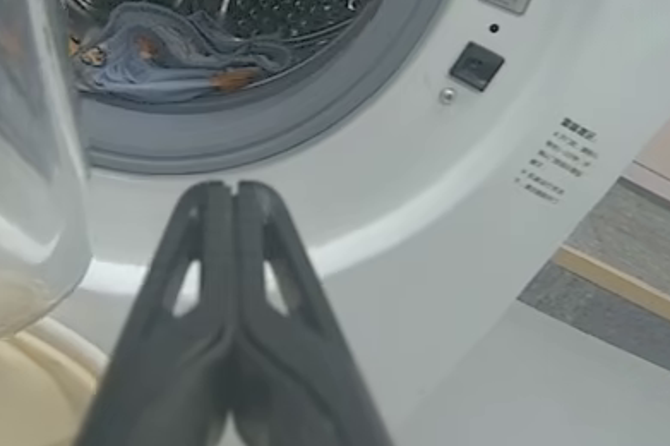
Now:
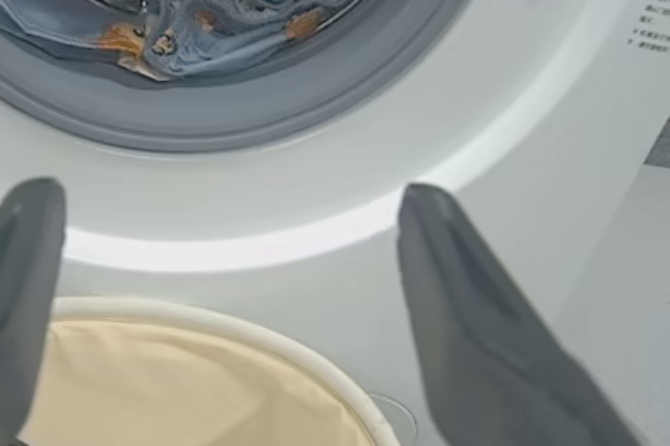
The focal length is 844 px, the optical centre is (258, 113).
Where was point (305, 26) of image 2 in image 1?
[235, 80]
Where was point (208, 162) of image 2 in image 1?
[99, 177]
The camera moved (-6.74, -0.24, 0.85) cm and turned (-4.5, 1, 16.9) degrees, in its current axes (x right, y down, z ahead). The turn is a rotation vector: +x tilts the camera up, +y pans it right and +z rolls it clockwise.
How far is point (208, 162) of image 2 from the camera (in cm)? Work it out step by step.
Match in image 1: (99, 177)
Lens distortion: small
Without the rotation = (99, 177) rotated by (4.5, -1, -16.9) degrees = (101, 157)
Disparity in x = 101 - 208 = -107 px
Pixels from centre = 101 - 258 = -157 px
Depth = (focal length × move right - pixels from centre × move ahead) / disparity = (844 × (-6.74) - (-157) × 0.85) / (-107) = (-5688.56 - (-133.45)) / (-107) = -5555.11 / (-107) = 51.9 cm
